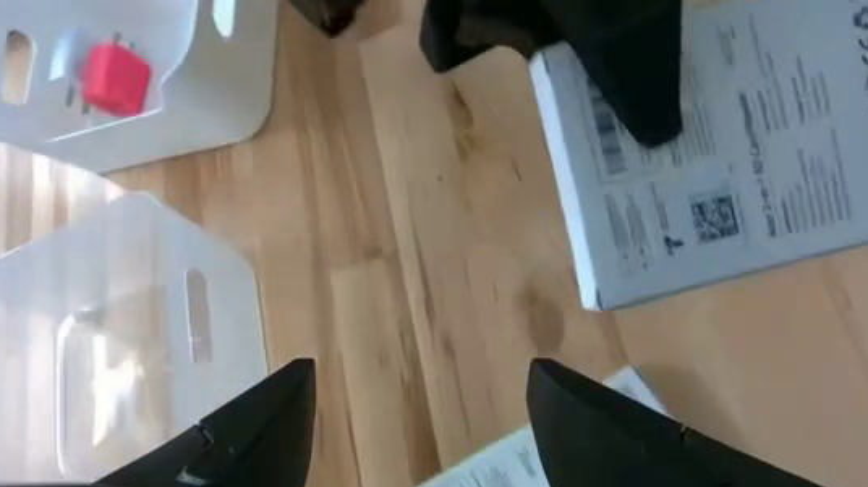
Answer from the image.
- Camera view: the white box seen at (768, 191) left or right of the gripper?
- right
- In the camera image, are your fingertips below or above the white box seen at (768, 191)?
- below
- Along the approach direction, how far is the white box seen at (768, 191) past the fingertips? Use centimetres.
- ~5.3 cm
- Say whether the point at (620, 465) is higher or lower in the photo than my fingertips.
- lower
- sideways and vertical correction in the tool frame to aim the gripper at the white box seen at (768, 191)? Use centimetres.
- 9.8 cm to the right, 3.3 cm up
